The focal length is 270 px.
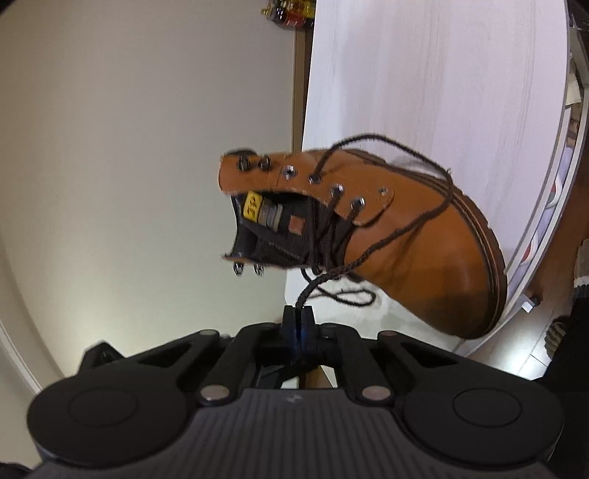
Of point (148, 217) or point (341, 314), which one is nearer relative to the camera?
point (341, 314)

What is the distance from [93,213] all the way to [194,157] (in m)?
0.760

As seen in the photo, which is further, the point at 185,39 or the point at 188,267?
the point at 188,267

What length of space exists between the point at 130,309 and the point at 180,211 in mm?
848

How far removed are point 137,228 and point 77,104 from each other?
0.926m

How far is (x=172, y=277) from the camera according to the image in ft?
5.905

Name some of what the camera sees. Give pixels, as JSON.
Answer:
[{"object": "tan boot", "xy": [416, 258]}]

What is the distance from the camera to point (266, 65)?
4.923ft

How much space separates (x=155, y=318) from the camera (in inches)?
73.08

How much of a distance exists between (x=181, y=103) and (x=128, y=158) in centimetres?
45.8

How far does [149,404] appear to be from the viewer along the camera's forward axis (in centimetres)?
4.4

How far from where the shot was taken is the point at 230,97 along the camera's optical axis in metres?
1.505

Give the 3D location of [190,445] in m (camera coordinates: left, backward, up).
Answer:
(0.018, -0.036, -0.035)

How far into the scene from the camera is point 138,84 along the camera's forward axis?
1.230 m

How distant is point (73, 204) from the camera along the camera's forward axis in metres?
1.307

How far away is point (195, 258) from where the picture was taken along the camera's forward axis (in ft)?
5.960

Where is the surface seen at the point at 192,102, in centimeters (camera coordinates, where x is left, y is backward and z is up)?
(60.7, -142.2, 86.1)

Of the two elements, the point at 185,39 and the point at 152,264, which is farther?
the point at 152,264
